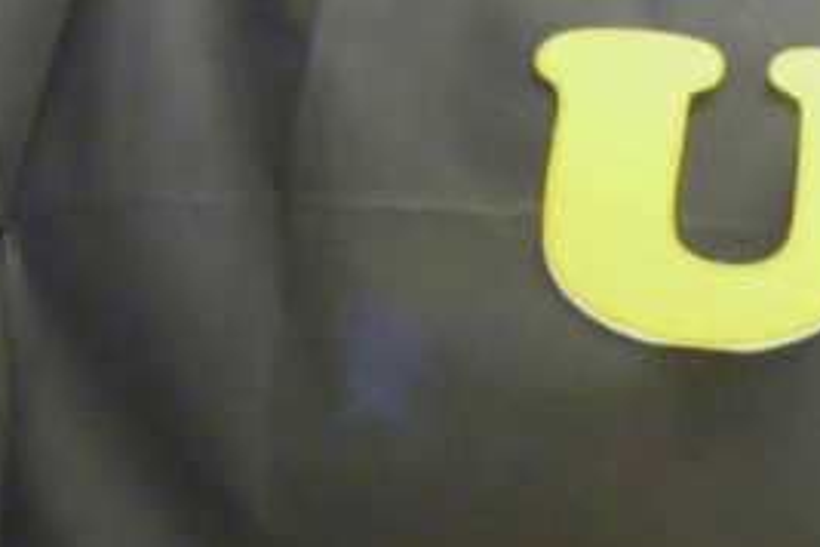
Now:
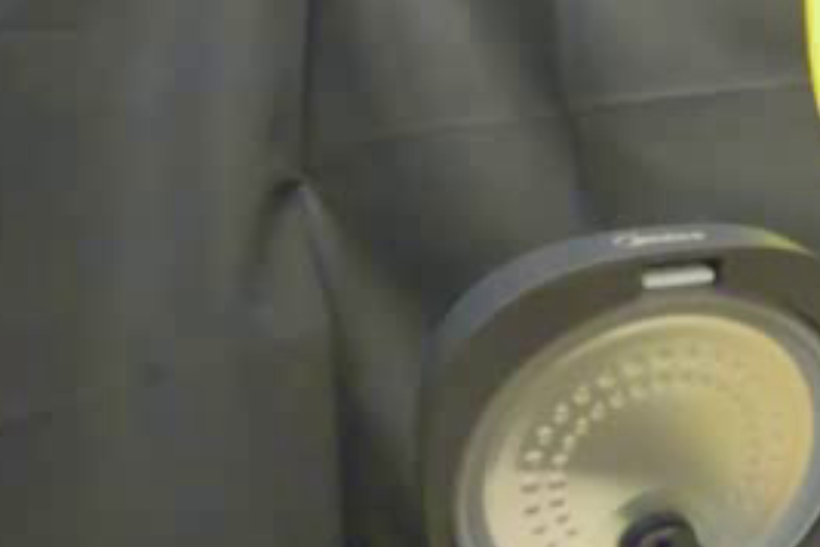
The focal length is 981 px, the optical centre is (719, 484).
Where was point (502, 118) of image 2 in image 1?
[221, 198]
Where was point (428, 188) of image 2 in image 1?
[130, 260]
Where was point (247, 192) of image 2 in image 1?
out of view
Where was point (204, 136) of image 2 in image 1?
out of view
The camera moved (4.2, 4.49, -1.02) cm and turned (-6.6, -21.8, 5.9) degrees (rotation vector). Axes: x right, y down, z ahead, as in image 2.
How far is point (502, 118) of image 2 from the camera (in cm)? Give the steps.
Match in image 1: (221, 198)
Lens distortion: too large to triangulate
Depth by eye: about 94.8 cm
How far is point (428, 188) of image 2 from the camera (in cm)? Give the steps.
Match in image 1: (130, 260)
Lens distortion: too large to triangulate
Depth by eye: about 99.9 cm
